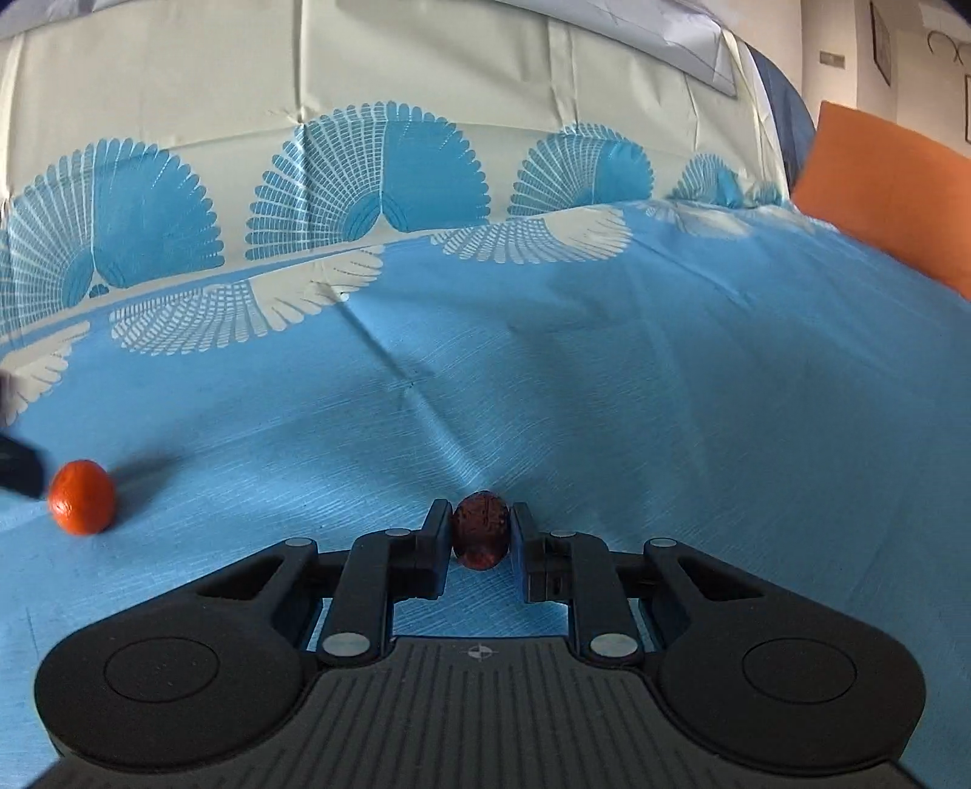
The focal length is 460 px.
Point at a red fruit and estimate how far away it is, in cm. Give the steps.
Pixel: (480, 521)
Edges: (480, 491), (480, 570)
Span in pixels = 570 - 491 = 79 px
Actual span ≈ 2.3 cm
Depth = focal length × actual span / span in pixels = 460 × 2.3 / 79 = 13.4 cm
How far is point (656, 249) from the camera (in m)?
0.424
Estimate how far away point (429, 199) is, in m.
0.441
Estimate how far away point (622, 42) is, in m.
0.476
